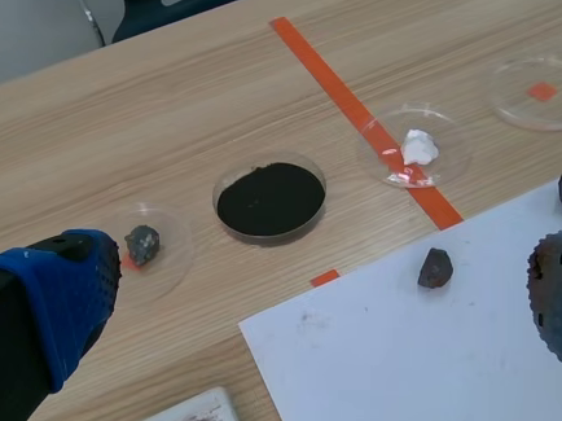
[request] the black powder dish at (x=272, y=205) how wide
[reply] About 8.6 cm
